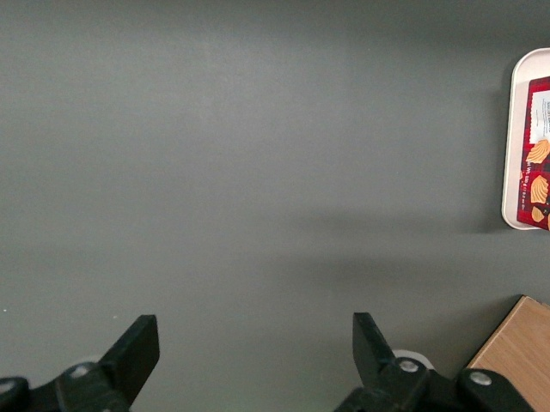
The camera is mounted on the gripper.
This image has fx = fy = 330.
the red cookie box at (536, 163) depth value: 48.7 cm.
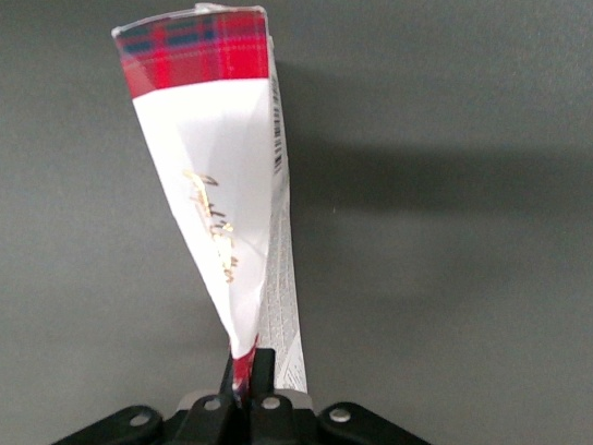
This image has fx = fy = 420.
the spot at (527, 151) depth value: 21.8 cm.
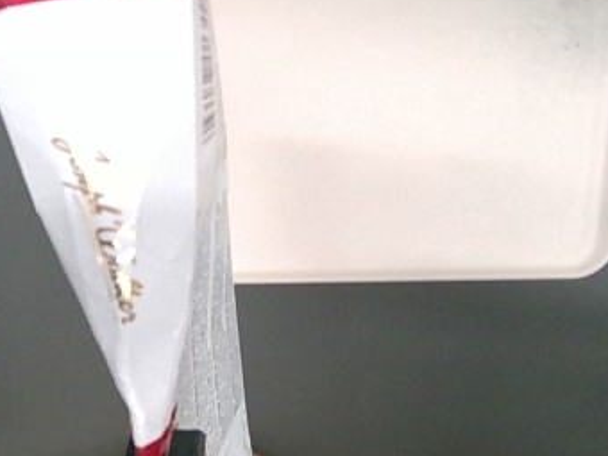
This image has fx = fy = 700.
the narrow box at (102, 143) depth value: 11.8 cm.
